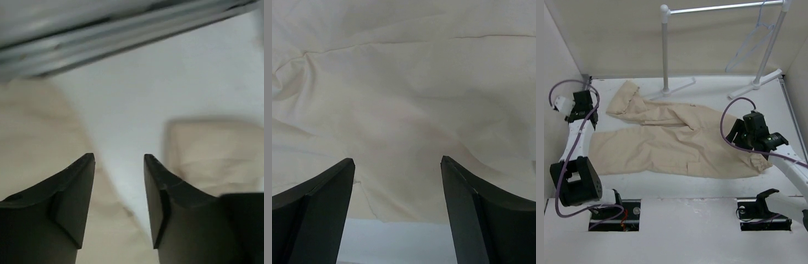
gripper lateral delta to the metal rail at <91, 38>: 5 cm left
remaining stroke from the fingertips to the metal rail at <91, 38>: 20 cm
